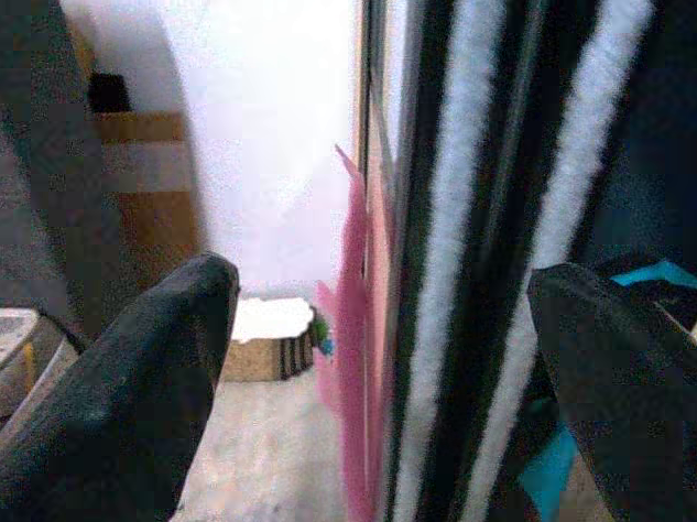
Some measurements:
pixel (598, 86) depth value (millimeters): 99
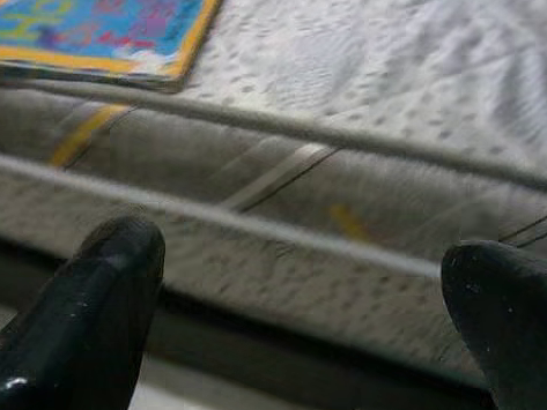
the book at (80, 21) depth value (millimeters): 387
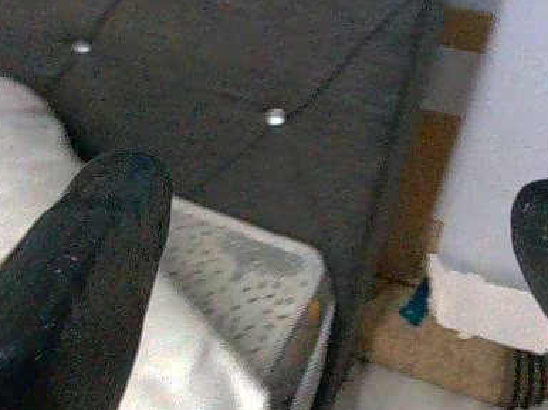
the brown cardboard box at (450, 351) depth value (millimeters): 1004
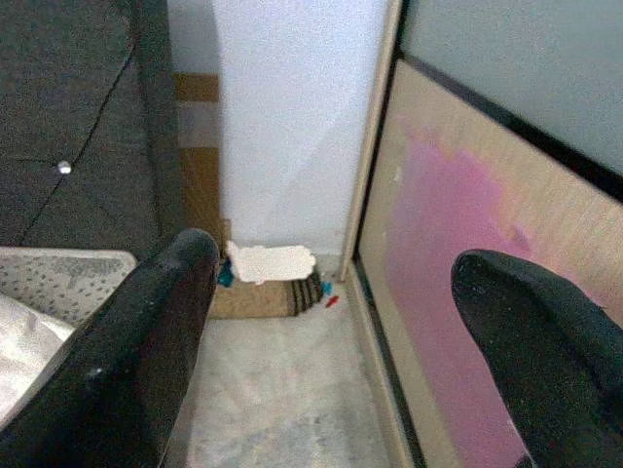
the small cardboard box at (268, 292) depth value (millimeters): 1098
